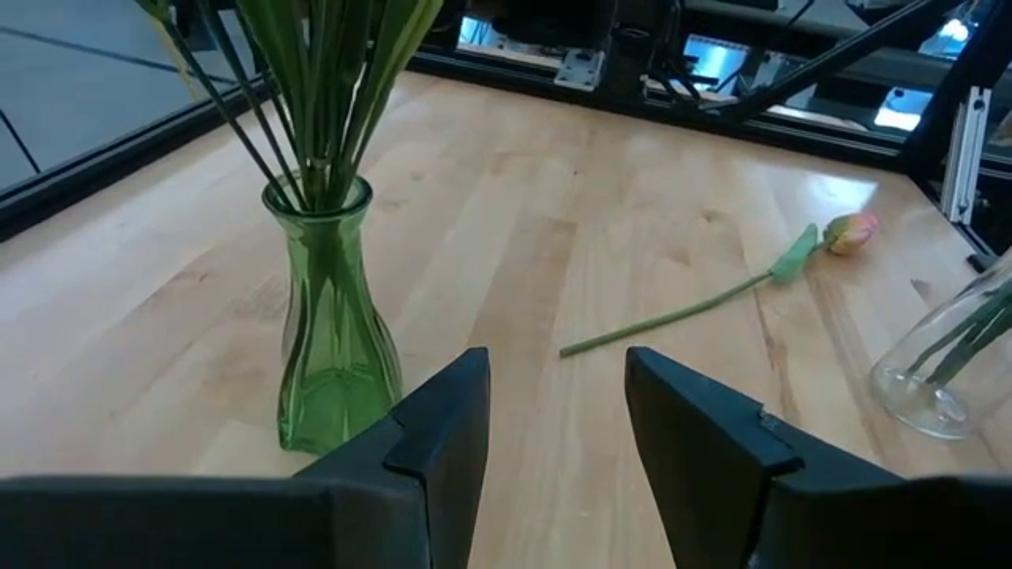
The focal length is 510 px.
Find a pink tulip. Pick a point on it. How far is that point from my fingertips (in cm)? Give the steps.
Where the fingertips would meet: at (557, 379), depth ≈ 11.0 cm
Pink tulip: at (848, 231), depth ≈ 43.6 cm
Forward = object depth − fingertip depth = 43.6 − 11.0 = 32.6 cm
Right of the fingertips ≈ 28.0 cm
Down from the fingertips ≈ -6.9 cm
Distance = √(forward² + right² + down²) = √(32.6² + 28.0² + (-6.9)²) = 43.5 cm
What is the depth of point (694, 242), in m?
0.43
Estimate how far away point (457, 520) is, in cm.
7.6
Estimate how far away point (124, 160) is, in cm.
39.7
